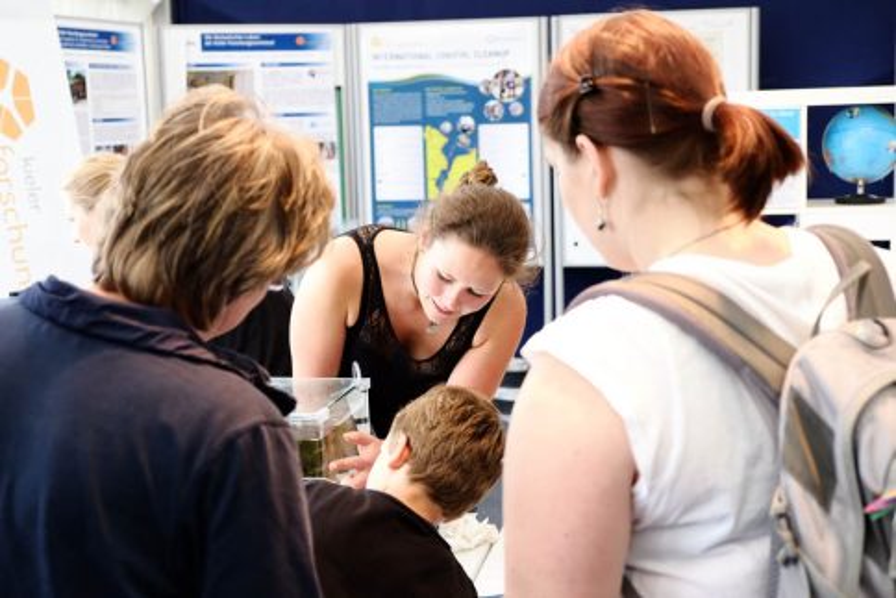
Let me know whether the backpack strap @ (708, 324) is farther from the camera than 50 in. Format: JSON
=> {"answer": true}
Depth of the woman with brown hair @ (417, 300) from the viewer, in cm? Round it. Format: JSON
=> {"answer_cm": 371}
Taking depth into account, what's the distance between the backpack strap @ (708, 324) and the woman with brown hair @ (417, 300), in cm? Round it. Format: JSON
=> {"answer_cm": 147}
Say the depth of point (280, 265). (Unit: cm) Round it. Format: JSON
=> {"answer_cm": 234}
